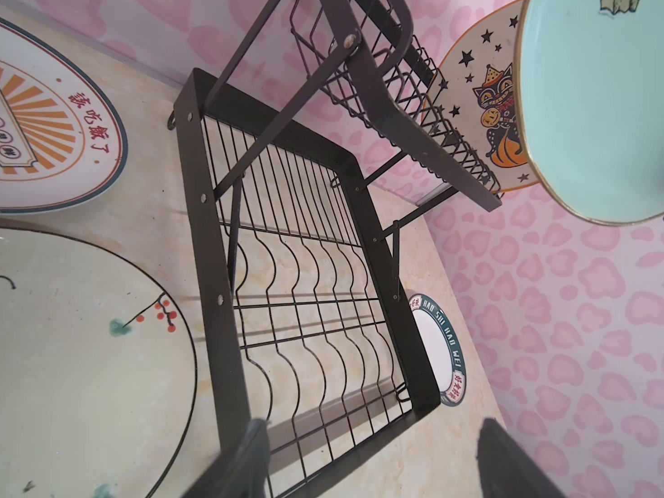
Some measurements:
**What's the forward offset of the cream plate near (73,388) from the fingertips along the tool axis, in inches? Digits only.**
3.5

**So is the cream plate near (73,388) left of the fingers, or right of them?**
left

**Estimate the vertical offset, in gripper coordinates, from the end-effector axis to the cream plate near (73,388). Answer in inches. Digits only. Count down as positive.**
3.0

